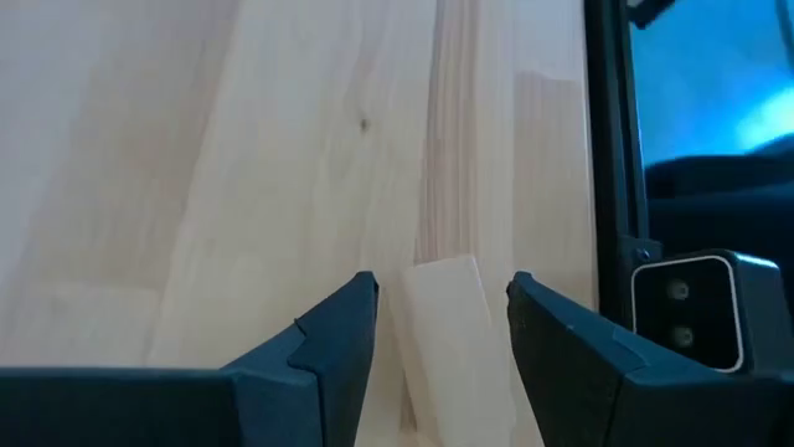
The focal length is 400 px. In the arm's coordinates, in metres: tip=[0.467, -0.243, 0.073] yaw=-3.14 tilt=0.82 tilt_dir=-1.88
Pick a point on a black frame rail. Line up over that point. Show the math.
Black frame rail: pixel (608, 149)
Where the gripper would land: (379, 334)
Gap right in the picture: about 0.121 m
Gap up in the picture: about 0.102 m
Picture right, in the arm's axes = (cos(yaw), sin(yaw)) = (cos(-3.14), sin(-3.14)) = (-1.000, -0.002)
Picture up, in the arm's axes = (-sin(yaw), cos(yaw)) = (0.002, -1.000)
Move = gap right * picture right + gap up * picture up = 0.121 * (-1.000, -0.002) + 0.102 * (0.002, -1.000) = (-0.121, -0.102) m
Goal = tip + move = (0.467, -0.243) + (-0.121, -0.102) = (0.346, -0.345) m
Length of the move = sqrt((-0.121)^2 + (-0.102)^2) = 0.158 m
Lined up to begin with (within 0.02 m)? 0.158 >= 0.02, so no
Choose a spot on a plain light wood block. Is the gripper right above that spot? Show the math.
Plain light wood block: pixel (446, 354)
Where the gripper would land: (379, 334)
Gap right in the picture: about 0.018 m
Gap up in the picture: about -0.010 m
Picture right, in the arm's axes = (cos(yaw), sin(yaw)) = (cos(-3.14), sin(-3.14)) = (-1.000, -0.002)
Picture up, in the arm's axes = (-sin(yaw), cos(yaw)) = (0.002, -1.000)
Move = gap right * picture right + gap up * picture up = 0.018 * (-1.000, -0.002) + (-0.010) * (0.002, -1.000) = (-0.018, 0.010) m
Goal = tip + move = (0.467, -0.243) + (-0.018, 0.010) = (0.449, -0.233) m
Length of the move = sqrt((-0.018)^2 + 0.010^2) = 0.021 m
Lined up (within 0.02 m)? 0.021 >= 0.02, so no
